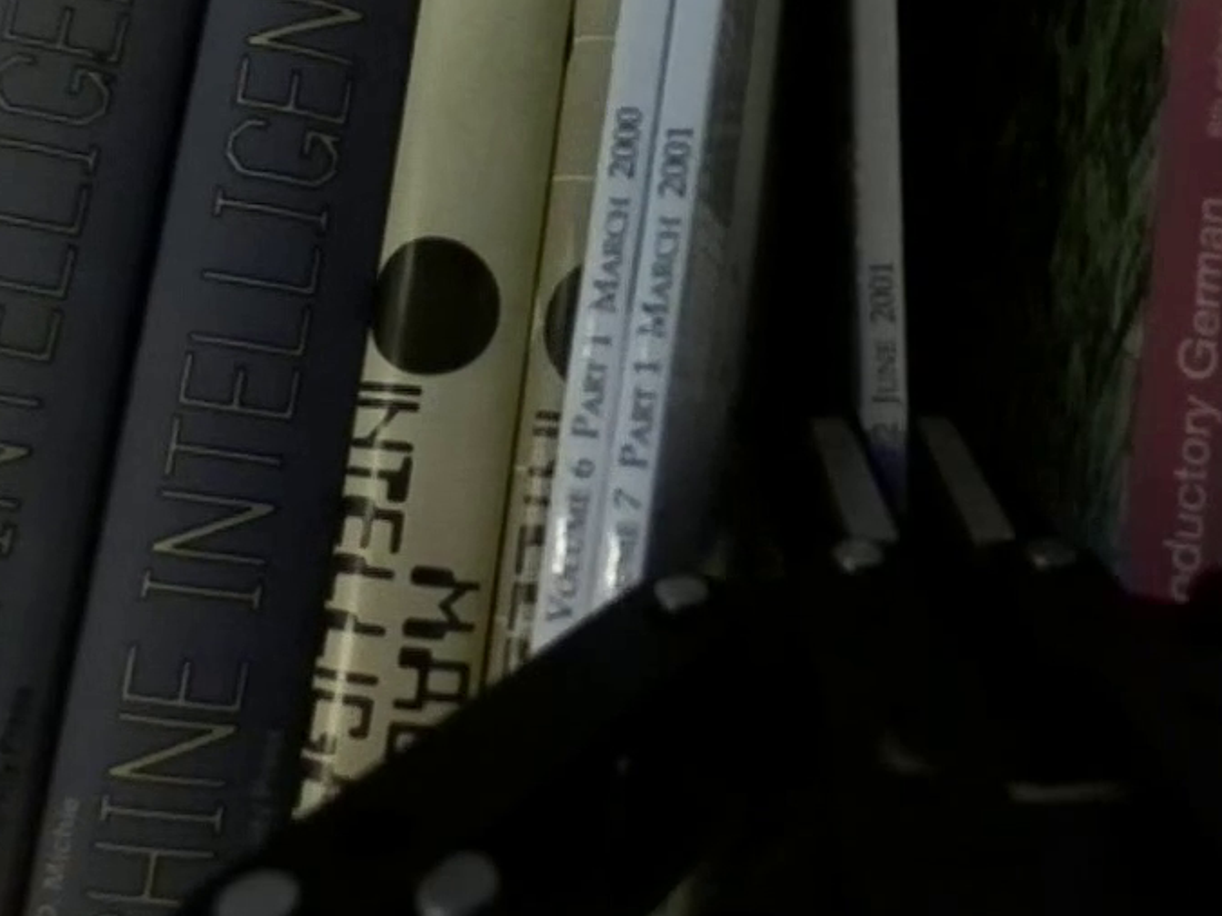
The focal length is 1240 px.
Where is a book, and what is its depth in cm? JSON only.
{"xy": [181, 732], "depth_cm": 19.7}
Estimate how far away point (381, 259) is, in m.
0.212
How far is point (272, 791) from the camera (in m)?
0.199
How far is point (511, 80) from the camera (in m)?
0.217
